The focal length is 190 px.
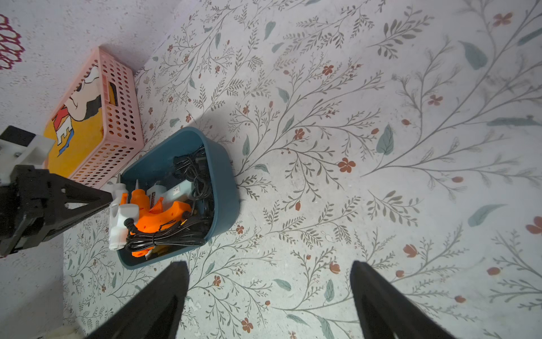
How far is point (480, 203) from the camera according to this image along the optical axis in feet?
0.586

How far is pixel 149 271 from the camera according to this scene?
0.391 meters

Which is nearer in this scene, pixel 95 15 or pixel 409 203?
pixel 409 203

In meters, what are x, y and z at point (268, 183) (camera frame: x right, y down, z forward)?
(-0.001, 0.025, 0.286)

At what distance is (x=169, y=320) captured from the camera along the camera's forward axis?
0.084 meters

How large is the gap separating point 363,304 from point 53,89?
0.799m

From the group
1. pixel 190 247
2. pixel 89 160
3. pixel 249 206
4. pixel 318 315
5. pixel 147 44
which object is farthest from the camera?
pixel 147 44

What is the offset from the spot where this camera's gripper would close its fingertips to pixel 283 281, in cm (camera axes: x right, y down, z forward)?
(1.9, 9.6, 16.3)

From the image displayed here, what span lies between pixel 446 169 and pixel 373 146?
0.070 m

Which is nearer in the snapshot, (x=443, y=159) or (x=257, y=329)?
(x=443, y=159)

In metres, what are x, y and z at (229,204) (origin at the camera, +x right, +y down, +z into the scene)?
(-0.057, 0.052, 0.272)

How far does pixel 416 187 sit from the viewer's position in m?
0.203

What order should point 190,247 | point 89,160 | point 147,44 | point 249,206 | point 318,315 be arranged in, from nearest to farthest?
point 318,315
point 190,247
point 249,206
point 89,160
point 147,44

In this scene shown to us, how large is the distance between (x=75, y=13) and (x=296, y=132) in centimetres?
53.9

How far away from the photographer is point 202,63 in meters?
0.393

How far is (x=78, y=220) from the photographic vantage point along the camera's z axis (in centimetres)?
27.4

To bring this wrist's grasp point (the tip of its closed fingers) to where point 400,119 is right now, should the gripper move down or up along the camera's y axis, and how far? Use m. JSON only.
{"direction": "up", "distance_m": 0.100}

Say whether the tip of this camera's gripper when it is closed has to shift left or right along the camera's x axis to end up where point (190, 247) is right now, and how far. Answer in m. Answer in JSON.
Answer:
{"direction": "left", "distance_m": 0.108}

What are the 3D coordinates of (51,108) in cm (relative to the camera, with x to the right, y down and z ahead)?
(-63.4, -15.6, 55.2)

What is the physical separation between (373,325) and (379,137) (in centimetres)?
19.3

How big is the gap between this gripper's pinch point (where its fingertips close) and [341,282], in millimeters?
174

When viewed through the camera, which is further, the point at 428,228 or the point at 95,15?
the point at 95,15

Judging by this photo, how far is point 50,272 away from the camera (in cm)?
59.5

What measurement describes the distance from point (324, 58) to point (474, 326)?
314 mm

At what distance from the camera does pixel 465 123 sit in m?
0.190

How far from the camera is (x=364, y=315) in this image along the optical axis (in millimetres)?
87

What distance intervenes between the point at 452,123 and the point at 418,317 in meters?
0.212
